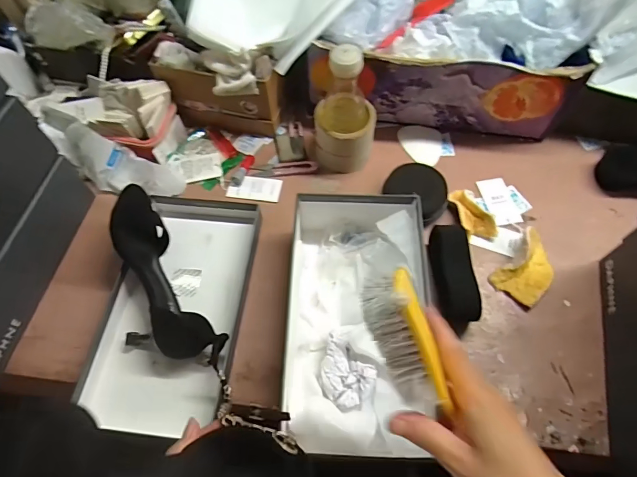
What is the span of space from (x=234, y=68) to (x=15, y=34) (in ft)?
1.579

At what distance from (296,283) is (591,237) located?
0.427m

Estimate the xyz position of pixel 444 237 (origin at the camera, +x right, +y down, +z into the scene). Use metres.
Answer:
(0.159, -0.002, 0.514)

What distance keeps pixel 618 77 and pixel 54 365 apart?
3.144ft

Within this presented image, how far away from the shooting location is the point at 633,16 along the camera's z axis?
0.669m

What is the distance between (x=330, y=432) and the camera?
1.332 feet

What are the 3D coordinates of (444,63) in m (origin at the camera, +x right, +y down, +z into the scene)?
(0.169, -0.234, 0.545)

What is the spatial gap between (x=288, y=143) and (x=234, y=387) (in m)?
0.378

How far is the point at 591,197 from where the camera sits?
0.603 meters

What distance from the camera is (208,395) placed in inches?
18.38

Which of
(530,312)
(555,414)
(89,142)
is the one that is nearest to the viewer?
(555,414)

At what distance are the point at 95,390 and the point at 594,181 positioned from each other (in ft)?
2.414

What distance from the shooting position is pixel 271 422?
15.03 inches

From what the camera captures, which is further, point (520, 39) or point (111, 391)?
point (520, 39)

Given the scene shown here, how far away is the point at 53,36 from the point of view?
608 millimetres

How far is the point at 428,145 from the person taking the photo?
0.649 m

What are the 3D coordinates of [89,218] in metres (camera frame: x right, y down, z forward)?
(-0.343, -0.030, 0.609)

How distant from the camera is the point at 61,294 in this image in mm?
562

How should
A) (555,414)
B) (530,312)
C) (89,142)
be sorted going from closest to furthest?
(555,414)
(530,312)
(89,142)

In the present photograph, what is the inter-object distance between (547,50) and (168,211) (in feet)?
1.886

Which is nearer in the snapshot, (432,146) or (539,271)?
(539,271)

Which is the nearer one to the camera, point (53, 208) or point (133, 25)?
point (53, 208)

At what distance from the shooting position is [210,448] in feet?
1.021
